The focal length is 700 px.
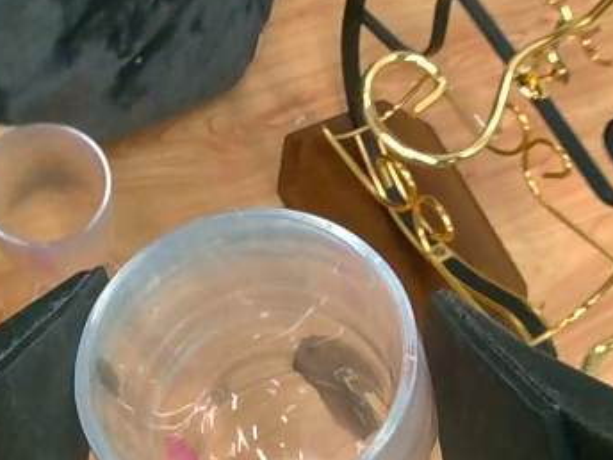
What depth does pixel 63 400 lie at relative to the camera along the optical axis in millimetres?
108

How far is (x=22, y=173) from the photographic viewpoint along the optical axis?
0.299 metres

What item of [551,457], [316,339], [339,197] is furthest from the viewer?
[339,197]

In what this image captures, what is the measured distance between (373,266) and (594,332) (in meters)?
0.461

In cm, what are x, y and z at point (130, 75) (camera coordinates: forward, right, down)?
(38.9, -10.0, -8.8)

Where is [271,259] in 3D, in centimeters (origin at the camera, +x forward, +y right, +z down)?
(14.9, -0.8, 0.6)

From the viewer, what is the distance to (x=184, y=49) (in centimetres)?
40.8

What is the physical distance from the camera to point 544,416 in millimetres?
82

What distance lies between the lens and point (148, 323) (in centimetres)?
14.0

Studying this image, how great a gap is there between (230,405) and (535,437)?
3.91 inches

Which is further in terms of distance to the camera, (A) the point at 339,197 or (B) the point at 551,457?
(A) the point at 339,197

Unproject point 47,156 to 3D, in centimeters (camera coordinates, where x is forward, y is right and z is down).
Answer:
(29.7, -11.3, -3.2)

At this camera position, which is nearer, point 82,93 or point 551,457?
point 551,457

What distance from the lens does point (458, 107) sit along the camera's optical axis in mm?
583

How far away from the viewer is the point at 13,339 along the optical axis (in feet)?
0.335

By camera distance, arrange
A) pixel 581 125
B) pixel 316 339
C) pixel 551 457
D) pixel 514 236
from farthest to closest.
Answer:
pixel 581 125 > pixel 514 236 > pixel 316 339 > pixel 551 457

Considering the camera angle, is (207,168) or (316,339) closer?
(316,339)

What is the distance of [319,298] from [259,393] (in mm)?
35

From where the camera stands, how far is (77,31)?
341 millimetres

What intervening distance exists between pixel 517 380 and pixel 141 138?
45.3 cm

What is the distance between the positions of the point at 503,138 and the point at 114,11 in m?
0.354

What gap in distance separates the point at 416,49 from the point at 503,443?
1.759 ft

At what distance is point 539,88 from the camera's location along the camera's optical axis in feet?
1.122
